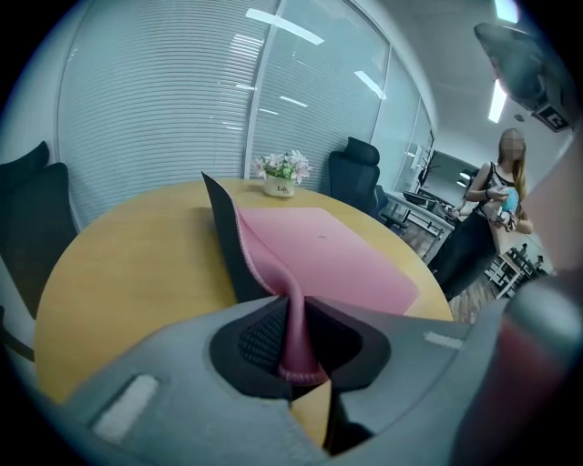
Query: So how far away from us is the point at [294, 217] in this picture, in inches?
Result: Approximately 15.9 inches.
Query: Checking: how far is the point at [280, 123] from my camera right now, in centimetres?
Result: Roughly 66.5 centimetres from the viewpoint.
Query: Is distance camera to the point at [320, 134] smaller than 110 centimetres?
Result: Yes.
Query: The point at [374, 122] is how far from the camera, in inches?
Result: Approximately 39.6 inches.
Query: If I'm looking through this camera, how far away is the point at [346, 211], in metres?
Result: Depth: 0.567 metres.
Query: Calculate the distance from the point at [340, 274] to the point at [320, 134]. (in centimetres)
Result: They're about 96.6 centimetres apart.
